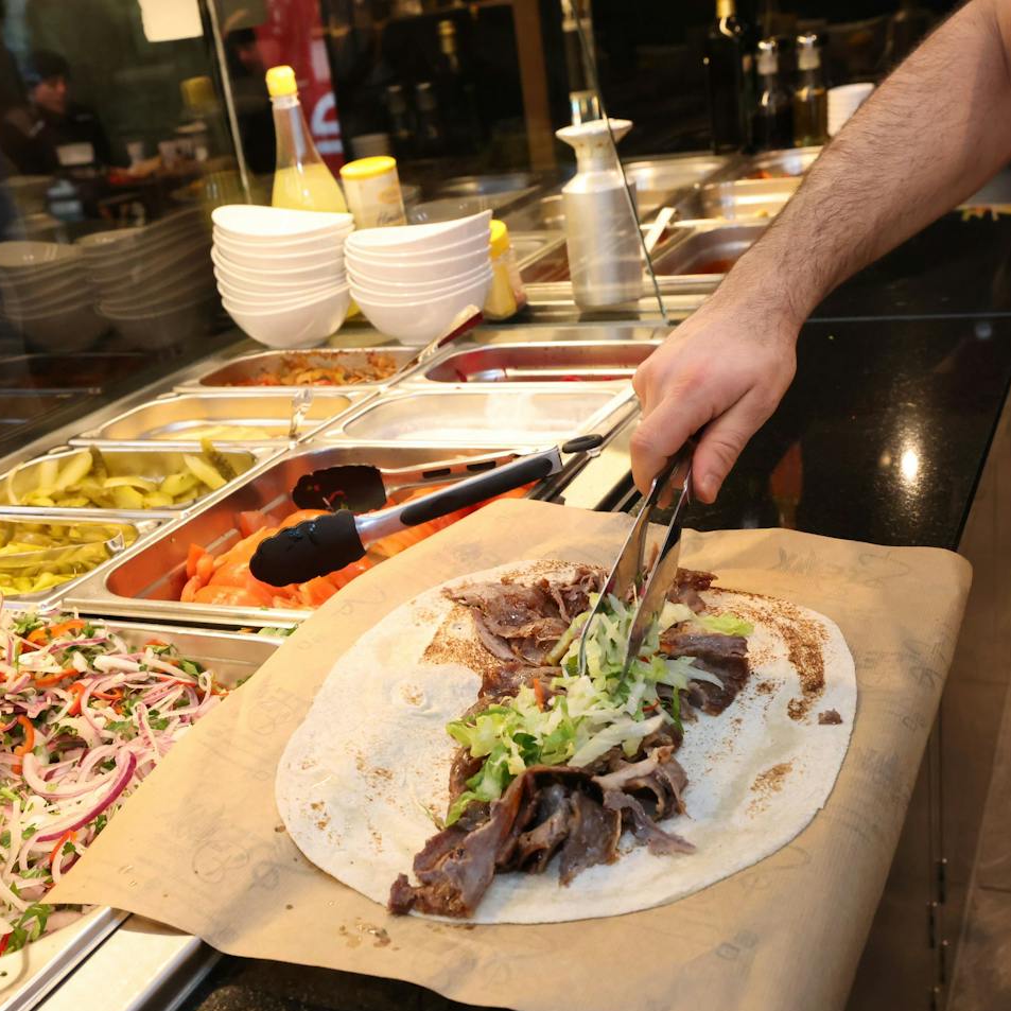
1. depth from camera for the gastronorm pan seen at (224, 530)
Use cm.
117.2
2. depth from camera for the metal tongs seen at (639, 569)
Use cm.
89.4
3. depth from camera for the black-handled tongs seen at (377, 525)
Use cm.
95.8
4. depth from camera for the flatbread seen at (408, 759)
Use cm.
85.7
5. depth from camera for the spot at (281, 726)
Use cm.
87.5
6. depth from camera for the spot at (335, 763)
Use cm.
84.6
